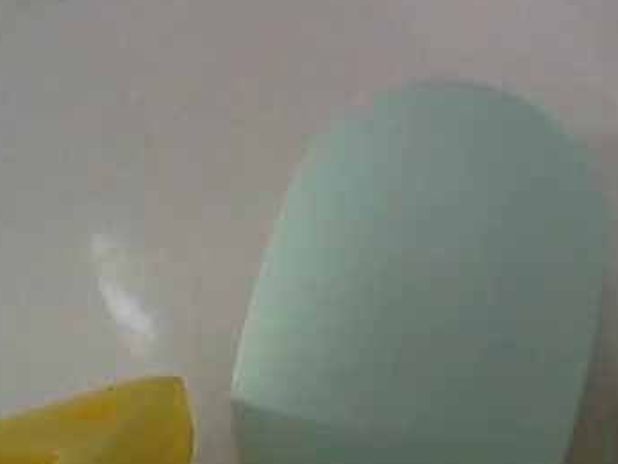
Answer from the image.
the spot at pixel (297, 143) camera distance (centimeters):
11.5
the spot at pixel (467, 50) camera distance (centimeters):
11.0
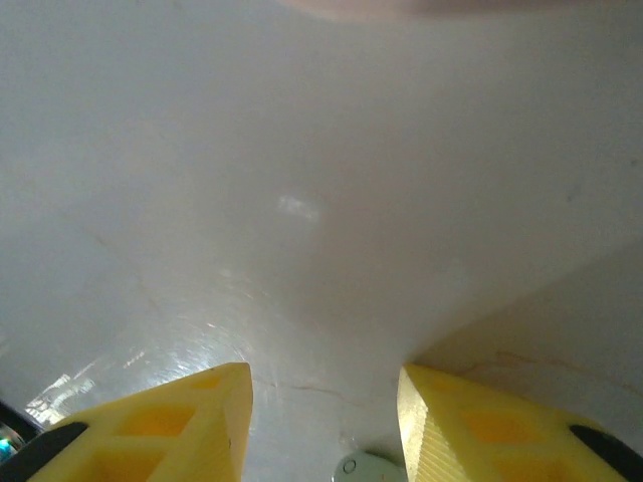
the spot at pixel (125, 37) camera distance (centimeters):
7.9
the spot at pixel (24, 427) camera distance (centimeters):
36.3
